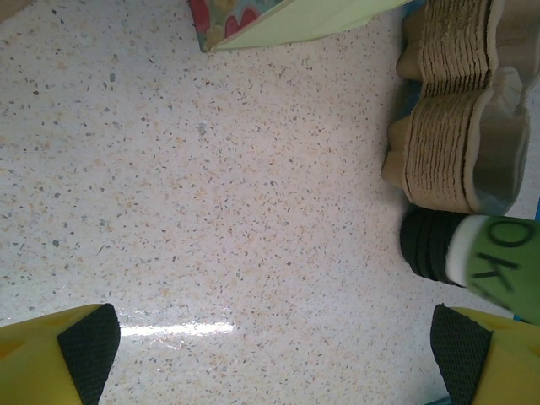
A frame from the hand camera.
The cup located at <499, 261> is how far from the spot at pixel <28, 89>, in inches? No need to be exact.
13 in
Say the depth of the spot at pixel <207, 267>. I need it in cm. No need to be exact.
25 cm
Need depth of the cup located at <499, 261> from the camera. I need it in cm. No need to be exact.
26 cm
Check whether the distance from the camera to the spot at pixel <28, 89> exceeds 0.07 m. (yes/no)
yes
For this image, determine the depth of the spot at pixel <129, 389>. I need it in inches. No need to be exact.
9 in
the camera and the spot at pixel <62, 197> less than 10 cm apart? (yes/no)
no
